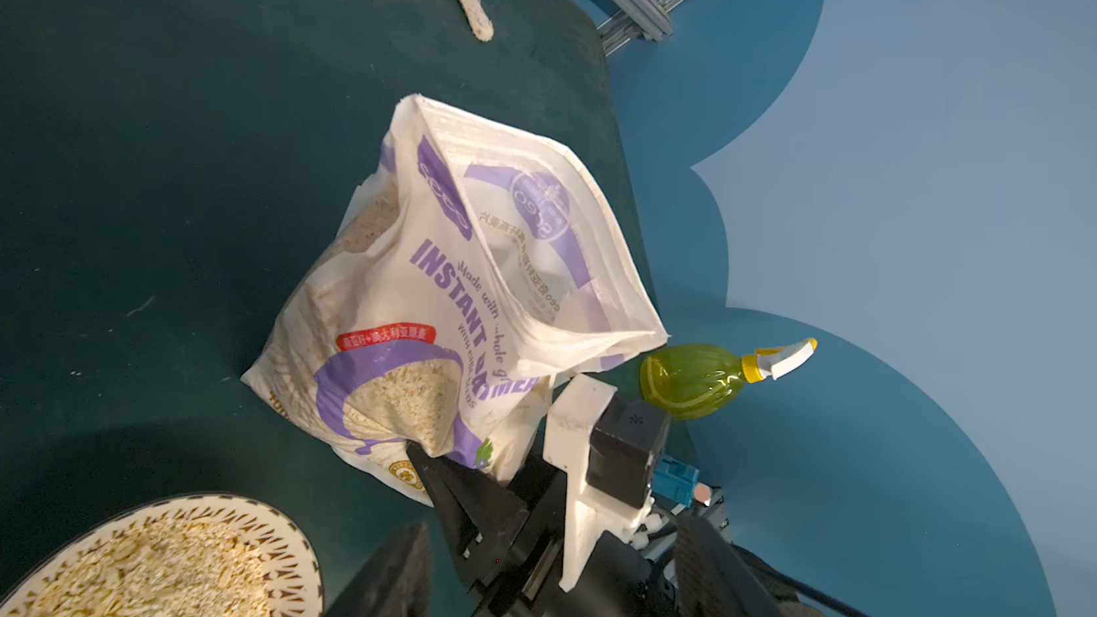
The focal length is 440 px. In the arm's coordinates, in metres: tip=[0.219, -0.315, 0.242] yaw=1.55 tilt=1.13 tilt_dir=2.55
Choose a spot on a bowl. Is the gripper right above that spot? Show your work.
Bowl: at (251, 517)
Going straight down, the gripper lands at: (261, 493)
Offset right in the image ~ -0.001 m
Offset up in the image ~ -0.009 m
Image right, in the arm's axes = (cos(yaw), sin(yaw)) = (cos(1.55), sin(1.55)) = (0.021, 1.000)
Image up, in the arm's axes = (-sin(yaw), cos(yaw)) = (-1.000, 0.021)
Move = offset right * image right + offset up * image up = -0.001 * (0.021, 1.000) + (-0.009) * (-1.000, 0.021) = (0.009, -0.001) m
Target = tip + move = (0.219, -0.315) + (0.009, -0.001) = (0.228, -0.316) m
Distance to move = sqrt(0.009**2 + (-0.001)**2) = 0.009 m
Lined up (within 0.02 m)? 0.009 < 0.02, so yes
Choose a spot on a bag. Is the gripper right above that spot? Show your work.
Bag: at (450, 285)
Going straight down, the gripper lands at: (261, 493)
Offset right in the image ~ 0.008 m
Offset up in the image ~ 0.067 m
Image right, in the arm's axes = (cos(yaw), sin(yaw)) = (cos(1.55), sin(1.55)) = (0.021, 1.000)
Image up, in the arm's axes = (-sin(yaw), cos(yaw)) = (-1.000, 0.021)
Move = offset right * image right + offset up * image up = 0.008 * (0.021, 1.000) + 0.067 * (-1.000, 0.021) = (-0.067, 0.009) m
Target = tip + move = (0.219, -0.315) + (-0.067, 0.009) = (0.152, -0.306) m
Distance to move = sqrt((-0.067)**2 + 0.009**2) = 0.068 m
Lined up (within 0.02 m)? 0.068 >= 0.02, so no
